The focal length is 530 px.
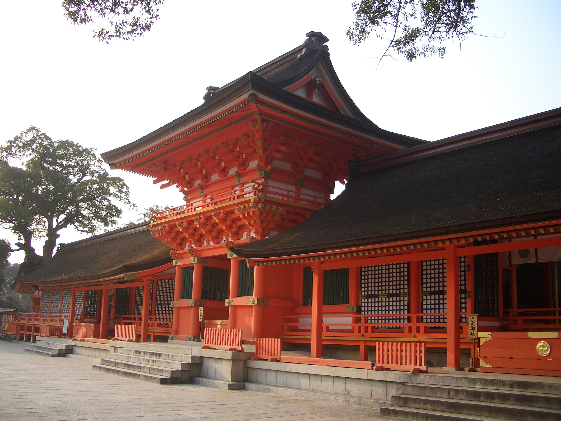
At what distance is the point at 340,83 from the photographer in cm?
1980

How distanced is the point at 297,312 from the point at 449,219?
7.11 meters

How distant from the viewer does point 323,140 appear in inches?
672

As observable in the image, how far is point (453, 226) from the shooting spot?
32.7 feet

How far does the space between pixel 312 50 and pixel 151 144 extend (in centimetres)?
709

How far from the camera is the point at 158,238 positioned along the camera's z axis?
1003 inches

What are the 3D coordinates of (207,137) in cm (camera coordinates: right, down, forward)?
(-240, -239, 1750)

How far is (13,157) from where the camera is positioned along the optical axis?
3875cm

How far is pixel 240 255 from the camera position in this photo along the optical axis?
1391 cm

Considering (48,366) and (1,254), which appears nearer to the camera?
(48,366)

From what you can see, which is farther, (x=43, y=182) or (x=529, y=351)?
(x=43, y=182)

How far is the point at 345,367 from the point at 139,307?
15719 millimetres

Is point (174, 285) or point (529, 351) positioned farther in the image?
point (174, 285)

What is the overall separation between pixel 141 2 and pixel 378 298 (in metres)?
9.43

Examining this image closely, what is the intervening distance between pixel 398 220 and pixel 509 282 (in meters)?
4.01

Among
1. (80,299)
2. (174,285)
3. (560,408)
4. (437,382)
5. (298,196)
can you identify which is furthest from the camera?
(80,299)

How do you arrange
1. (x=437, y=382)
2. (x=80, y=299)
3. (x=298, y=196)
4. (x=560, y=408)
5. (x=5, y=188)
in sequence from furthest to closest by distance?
(x=5, y=188) > (x=80, y=299) > (x=298, y=196) > (x=437, y=382) > (x=560, y=408)

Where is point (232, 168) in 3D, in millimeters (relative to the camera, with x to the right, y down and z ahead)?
(-1640, -1420, 18156)

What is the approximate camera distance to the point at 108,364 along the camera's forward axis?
17.2m

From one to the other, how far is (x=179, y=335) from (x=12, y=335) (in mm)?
18169

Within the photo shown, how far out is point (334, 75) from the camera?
64.6ft

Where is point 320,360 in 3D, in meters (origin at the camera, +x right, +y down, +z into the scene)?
(0.91, 3.42, 12.12)

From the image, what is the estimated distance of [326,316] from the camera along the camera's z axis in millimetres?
15336
